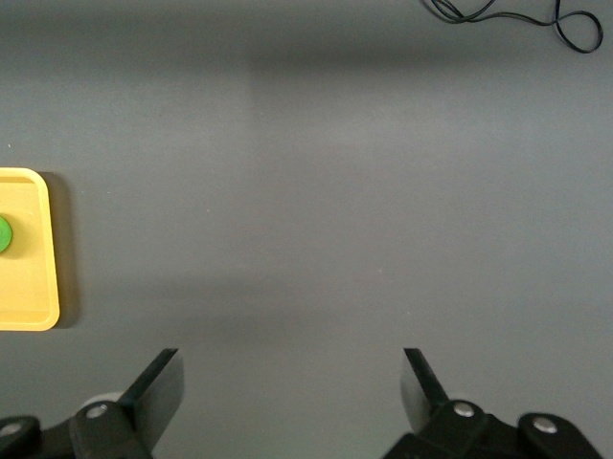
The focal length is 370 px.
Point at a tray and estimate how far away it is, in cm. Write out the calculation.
Pixel: (33, 287)
Edge pixels: (30, 169), (30, 331)
Size in pixels = 331 − 169 = 162 px
Physical size ≈ 26.6 cm
Distance from the camera = focal length × physical size / size in pixels = 370 × 26.6 / 162 = 60.8 cm
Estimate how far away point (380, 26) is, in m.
0.540
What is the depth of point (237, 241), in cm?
59.6
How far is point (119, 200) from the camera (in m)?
0.592
